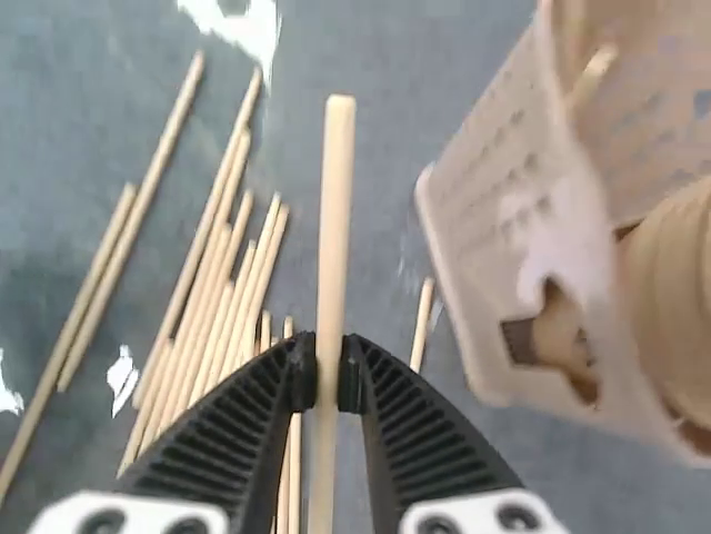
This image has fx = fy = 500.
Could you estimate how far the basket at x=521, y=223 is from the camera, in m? About 0.195 m.
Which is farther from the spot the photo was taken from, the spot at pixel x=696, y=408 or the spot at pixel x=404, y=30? The spot at pixel x=404, y=30.
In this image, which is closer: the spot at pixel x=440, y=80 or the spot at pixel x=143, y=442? The spot at pixel x=143, y=442.
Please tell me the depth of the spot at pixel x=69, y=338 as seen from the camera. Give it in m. About 0.266 m.
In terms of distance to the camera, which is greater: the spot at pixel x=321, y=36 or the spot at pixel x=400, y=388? The spot at pixel x=321, y=36.
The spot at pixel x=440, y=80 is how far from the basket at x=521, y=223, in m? About 0.159 m.
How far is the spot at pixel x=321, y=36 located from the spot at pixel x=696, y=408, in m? About 0.277 m.
